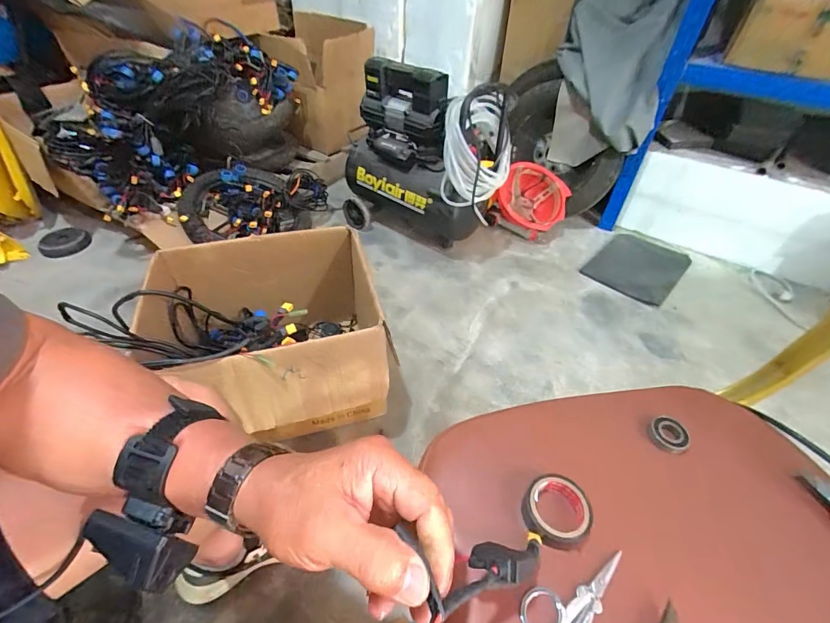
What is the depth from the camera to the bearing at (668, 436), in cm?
37.1
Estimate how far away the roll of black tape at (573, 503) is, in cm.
31.0
